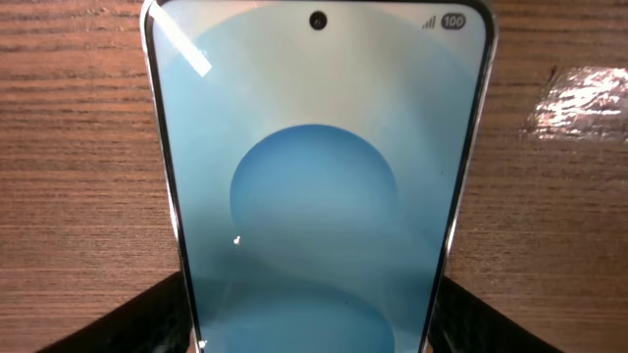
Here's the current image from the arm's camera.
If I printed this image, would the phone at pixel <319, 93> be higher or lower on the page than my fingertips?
The phone at pixel <319, 93> is higher in the image.
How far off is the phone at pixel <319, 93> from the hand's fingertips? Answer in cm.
About 6 cm straight-line.
